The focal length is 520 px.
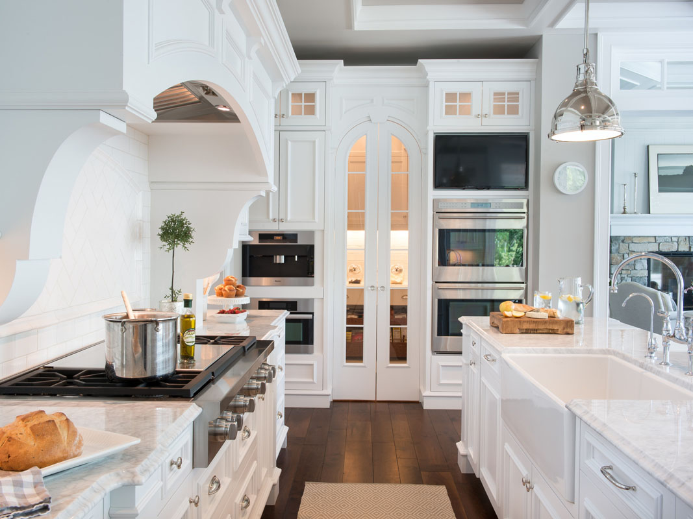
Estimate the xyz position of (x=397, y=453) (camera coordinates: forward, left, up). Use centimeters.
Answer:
(339, -33, -126)

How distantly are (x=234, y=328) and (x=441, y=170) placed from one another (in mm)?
2280

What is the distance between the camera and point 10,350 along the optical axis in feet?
5.27

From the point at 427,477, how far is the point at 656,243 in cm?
422

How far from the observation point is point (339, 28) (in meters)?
4.02

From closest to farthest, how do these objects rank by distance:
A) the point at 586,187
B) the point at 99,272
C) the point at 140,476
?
the point at 140,476, the point at 99,272, the point at 586,187

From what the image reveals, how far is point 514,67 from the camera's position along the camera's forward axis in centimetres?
421

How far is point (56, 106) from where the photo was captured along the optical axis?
110 cm

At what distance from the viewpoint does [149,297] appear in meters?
2.70

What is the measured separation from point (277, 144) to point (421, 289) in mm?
1702

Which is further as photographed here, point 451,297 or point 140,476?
point 451,297

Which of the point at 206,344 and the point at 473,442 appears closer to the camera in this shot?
the point at 206,344

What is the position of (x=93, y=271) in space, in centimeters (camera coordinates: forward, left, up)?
(214, 104, -5)

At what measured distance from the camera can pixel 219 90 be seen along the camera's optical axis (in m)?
1.94

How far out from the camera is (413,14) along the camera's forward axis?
3966 mm

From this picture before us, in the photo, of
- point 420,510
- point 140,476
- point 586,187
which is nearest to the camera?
point 140,476

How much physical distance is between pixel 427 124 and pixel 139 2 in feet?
11.0

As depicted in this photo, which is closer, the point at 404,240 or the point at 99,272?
the point at 99,272

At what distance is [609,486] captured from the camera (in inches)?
50.5

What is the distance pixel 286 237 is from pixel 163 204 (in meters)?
1.71

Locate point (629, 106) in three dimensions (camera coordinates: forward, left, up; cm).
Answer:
(407, -218, 118)

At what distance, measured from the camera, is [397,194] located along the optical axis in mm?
4418

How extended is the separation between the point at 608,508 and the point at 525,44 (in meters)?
3.92
